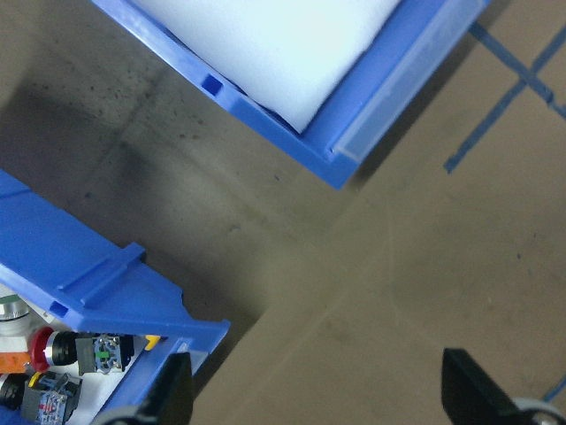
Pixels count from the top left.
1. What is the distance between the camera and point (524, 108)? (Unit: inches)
The camera is 14.2 in from point (524, 108).
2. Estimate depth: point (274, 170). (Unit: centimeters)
Maybe 37.5 cm.
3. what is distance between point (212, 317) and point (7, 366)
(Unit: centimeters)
approx 18.0 cm
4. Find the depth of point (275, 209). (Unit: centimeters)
Around 38.2 cm.
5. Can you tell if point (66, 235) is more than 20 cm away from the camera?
Yes.
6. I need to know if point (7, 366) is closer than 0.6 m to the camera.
Yes.
